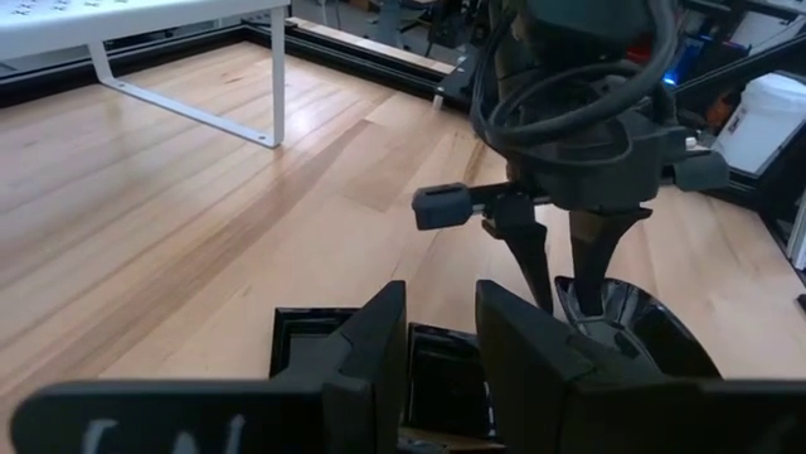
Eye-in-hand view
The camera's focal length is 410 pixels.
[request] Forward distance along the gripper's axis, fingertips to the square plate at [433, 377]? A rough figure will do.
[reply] 9 centimeters
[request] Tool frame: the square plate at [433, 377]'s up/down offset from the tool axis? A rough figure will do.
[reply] 10 centimeters down
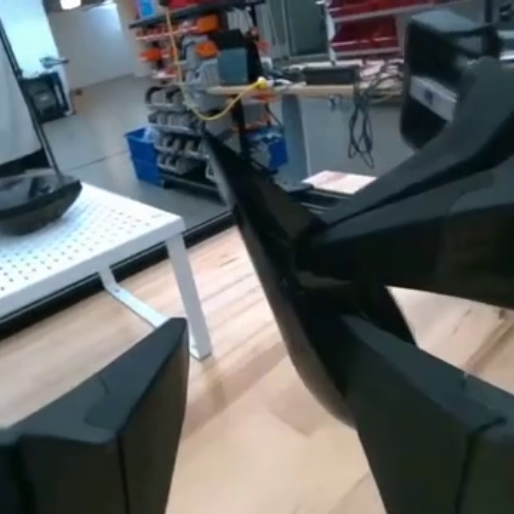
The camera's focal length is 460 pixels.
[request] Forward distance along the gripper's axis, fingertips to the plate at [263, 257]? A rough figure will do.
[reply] 1 centimeter
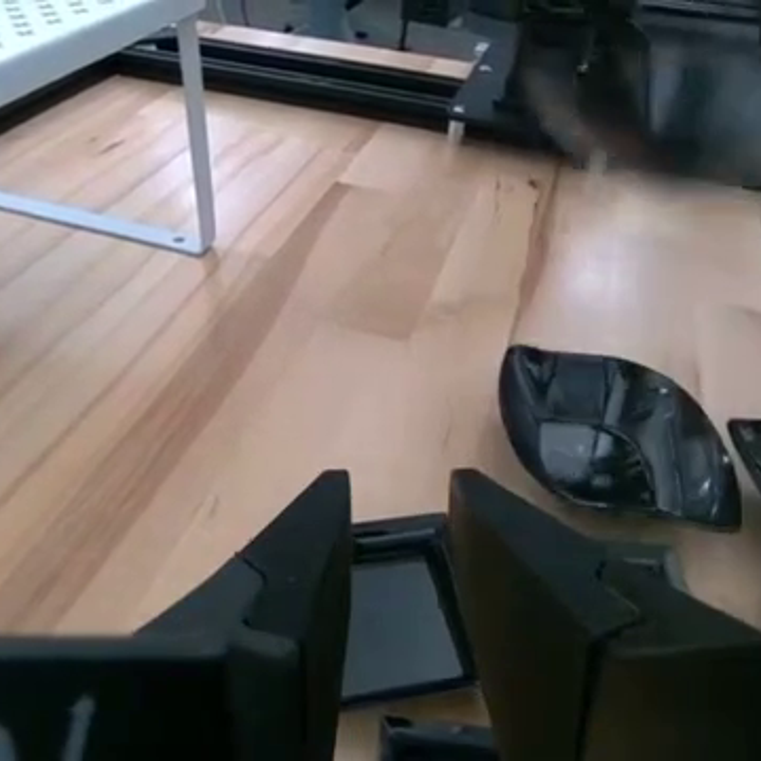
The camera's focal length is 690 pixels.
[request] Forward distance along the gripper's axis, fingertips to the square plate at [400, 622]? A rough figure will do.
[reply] 8 centimeters
